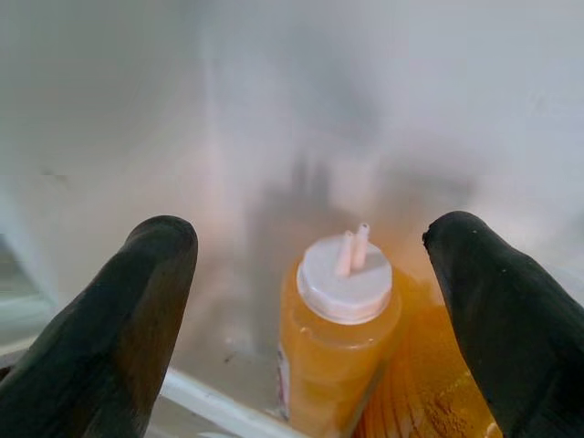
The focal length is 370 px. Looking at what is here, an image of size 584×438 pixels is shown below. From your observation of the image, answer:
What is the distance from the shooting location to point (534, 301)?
0.210 feet

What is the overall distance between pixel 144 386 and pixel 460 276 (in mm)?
72

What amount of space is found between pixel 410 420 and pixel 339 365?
0.112 ft

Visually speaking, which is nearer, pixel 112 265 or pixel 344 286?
pixel 112 265

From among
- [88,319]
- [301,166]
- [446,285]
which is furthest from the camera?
[301,166]

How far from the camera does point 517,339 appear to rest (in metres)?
0.07

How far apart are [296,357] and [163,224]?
0.09 metres

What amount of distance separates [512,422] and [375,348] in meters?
0.07

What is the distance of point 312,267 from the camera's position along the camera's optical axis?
0.14m

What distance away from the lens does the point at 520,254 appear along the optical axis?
0.08 meters

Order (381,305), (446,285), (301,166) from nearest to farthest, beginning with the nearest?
(446,285) < (381,305) < (301,166)

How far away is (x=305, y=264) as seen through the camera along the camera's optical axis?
137 millimetres

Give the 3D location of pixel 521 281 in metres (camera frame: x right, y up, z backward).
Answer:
(0.043, -0.012, -0.068)

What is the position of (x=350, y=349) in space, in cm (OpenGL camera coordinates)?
(2.2, -4.9, -13.3)

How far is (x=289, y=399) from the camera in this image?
0.584 feet

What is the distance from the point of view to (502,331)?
0.231ft

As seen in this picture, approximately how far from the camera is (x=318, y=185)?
0.20 meters

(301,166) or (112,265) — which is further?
(301,166)

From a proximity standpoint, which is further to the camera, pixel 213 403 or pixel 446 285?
pixel 213 403

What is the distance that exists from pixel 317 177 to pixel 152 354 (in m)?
0.14

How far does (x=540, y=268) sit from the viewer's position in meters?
0.07

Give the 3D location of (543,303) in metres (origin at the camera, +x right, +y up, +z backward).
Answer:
(0.044, -0.015, -0.063)

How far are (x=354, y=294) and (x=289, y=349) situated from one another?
0.149ft
